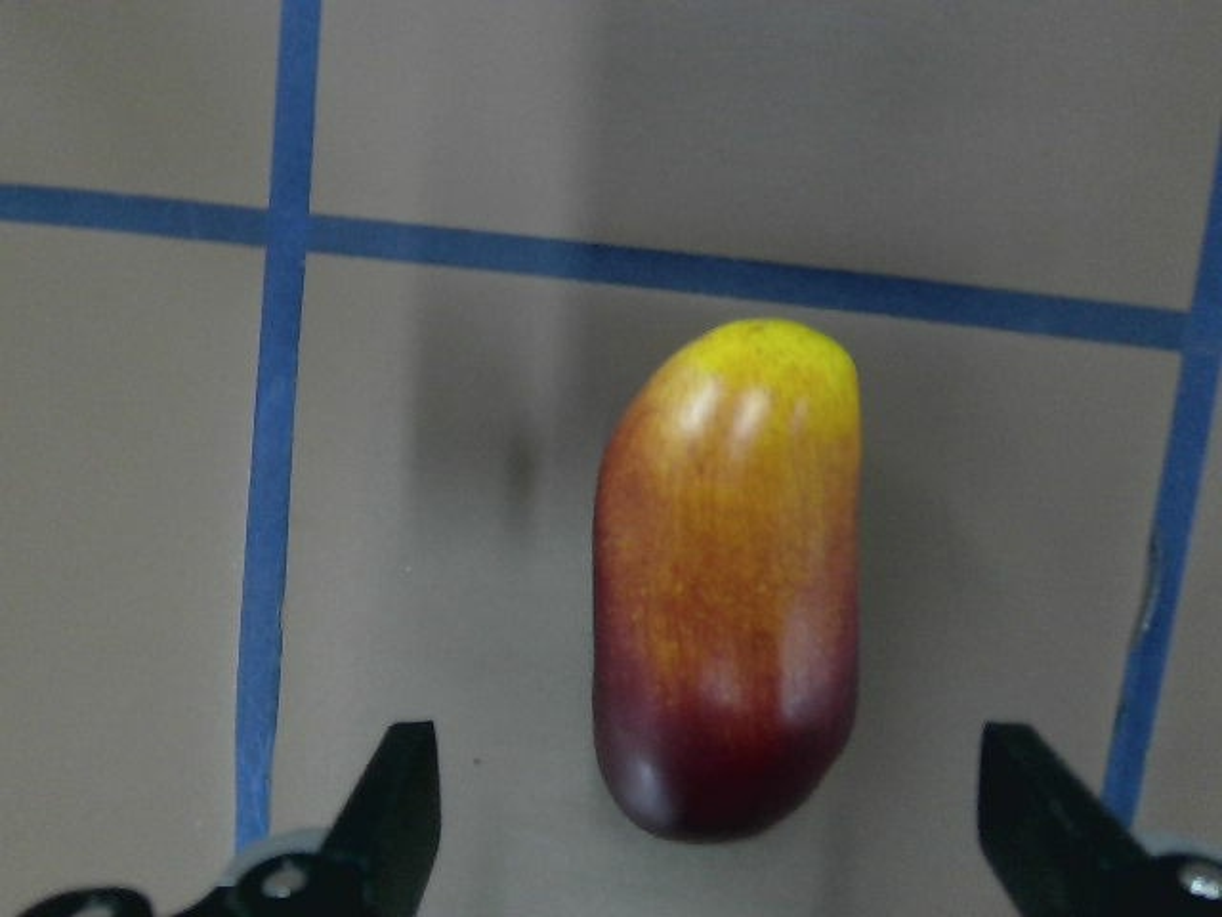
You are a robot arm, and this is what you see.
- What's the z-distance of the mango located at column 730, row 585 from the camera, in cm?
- 17.6 cm
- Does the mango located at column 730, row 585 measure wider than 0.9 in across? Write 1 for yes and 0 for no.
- 1
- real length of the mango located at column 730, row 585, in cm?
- 10.9 cm
